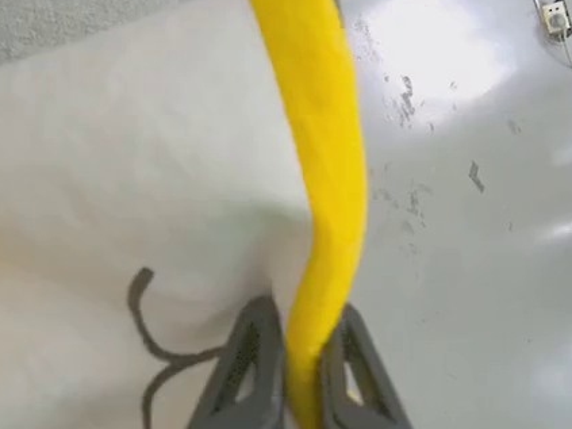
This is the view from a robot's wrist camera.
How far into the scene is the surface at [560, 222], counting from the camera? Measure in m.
1.444
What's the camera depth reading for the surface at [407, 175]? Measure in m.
1.055
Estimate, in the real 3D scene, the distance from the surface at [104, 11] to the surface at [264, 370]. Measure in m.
0.185
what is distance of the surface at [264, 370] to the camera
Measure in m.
0.084
